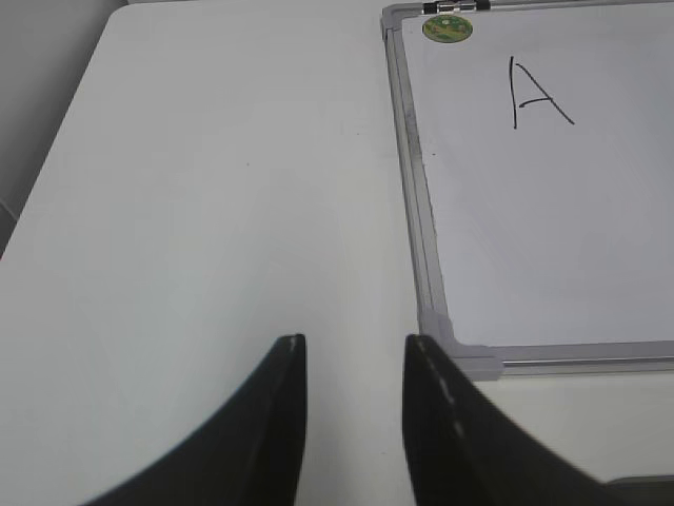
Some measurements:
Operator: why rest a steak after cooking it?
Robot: Resting lets the juices settle so less runs out when you cut it.
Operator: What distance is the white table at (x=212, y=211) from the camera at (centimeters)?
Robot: 45 centimeters.
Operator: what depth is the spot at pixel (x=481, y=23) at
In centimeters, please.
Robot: Close to 59 centimeters.
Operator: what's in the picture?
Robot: A grey-framed whiteboard with a letter drawn on it in dark ink lies on a white table, with two black gripper fingers at the bottom edge.
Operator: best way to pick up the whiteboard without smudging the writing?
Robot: Grip it by the grey frame.
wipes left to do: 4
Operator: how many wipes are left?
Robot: There are 4 wipes left.
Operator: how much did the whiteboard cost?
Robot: Can't tell the price from a photo.
